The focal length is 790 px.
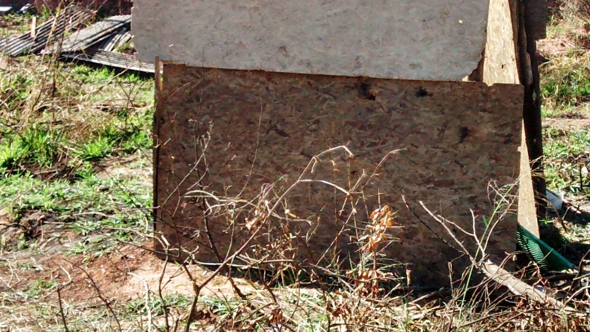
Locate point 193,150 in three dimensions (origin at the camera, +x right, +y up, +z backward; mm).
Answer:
(-601, 96, -4719)

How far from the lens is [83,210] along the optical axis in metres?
5.87

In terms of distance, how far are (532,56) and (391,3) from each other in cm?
109

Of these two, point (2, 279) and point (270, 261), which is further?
point (2, 279)

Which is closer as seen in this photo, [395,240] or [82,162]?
[395,240]

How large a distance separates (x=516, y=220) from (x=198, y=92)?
1.95 meters

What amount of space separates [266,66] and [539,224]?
2.00 meters

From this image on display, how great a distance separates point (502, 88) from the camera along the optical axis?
4275mm

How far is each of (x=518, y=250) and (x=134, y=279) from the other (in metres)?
2.25

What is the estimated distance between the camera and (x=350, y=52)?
4.37 metres

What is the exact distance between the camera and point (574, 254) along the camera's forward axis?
4.89 meters

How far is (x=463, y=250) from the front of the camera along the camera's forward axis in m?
4.32

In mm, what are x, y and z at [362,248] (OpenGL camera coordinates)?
(288, -348, -3397)

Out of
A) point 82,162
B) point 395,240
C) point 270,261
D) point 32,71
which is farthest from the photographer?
point 32,71

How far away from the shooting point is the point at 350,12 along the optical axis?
4315mm

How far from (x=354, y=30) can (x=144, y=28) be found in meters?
1.21

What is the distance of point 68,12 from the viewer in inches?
468

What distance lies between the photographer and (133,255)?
5125 mm

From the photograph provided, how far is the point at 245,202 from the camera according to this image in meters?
3.69

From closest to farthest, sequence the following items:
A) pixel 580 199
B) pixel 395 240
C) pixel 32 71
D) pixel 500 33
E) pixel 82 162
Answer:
pixel 395 240 → pixel 500 33 → pixel 580 199 → pixel 82 162 → pixel 32 71

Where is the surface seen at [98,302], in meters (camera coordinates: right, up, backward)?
(-1.05, -0.72, -4.32)

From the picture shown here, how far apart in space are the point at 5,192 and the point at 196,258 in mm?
2239

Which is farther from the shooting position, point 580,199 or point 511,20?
point 580,199
